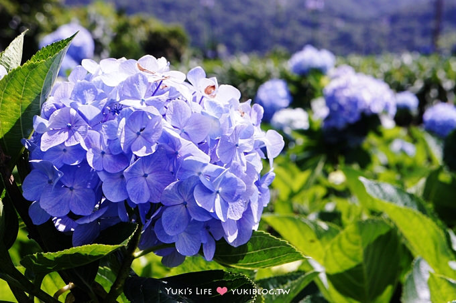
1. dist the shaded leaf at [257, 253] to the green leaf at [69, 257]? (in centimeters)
About 14.6 cm
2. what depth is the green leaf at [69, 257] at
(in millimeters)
About 486 mm
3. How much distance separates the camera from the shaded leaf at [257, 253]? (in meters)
About 0.560 m
